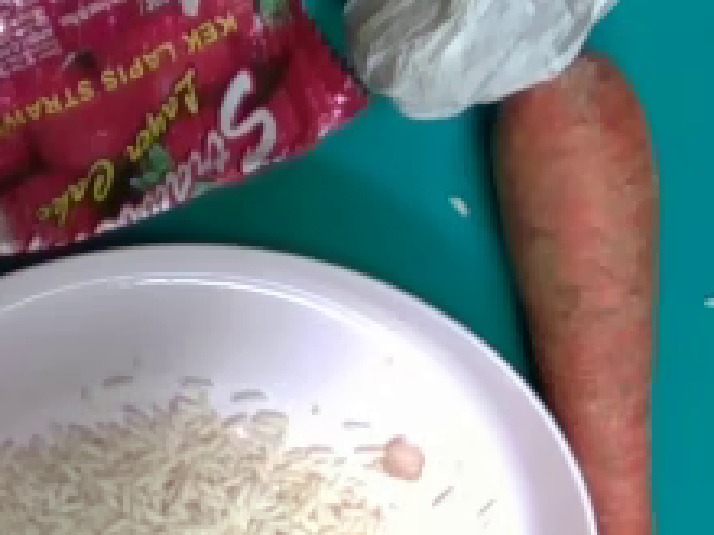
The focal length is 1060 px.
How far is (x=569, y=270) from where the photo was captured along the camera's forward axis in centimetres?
20.9

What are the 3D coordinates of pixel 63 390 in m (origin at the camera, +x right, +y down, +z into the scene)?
(-0.060, 0.025, 0.211)

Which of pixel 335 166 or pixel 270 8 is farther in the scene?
pixel 335 166

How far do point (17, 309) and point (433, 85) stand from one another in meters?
0.087

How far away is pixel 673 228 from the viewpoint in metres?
0.238

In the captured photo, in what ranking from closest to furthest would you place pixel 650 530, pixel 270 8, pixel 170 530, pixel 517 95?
pixel 270 8, pixel 517 95, pixel 170 530, pixel 650 530

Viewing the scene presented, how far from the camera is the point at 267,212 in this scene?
212 mm

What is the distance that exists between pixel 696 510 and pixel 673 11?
12.0cm

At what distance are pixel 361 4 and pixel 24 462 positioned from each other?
0.376ft

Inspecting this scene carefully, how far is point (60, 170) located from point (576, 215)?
95 mm

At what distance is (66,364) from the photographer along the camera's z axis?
0.682 ft

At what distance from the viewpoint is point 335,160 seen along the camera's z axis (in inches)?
8.36

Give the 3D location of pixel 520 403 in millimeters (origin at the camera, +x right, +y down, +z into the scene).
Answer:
(32, 27, 219)

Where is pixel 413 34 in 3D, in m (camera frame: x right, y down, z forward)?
(0.008, -0.037, 0.172)

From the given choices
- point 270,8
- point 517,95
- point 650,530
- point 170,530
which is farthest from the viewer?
point 650,530

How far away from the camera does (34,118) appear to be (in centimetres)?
17.7

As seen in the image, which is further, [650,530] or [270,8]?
[650,530]

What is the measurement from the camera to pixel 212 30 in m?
0.180

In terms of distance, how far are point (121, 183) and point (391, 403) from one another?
3.12 inches

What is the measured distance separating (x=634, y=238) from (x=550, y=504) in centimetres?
6.4

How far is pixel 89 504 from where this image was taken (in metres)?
0.216

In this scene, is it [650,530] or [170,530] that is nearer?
[170,530]

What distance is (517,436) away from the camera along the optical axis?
8.98 inches
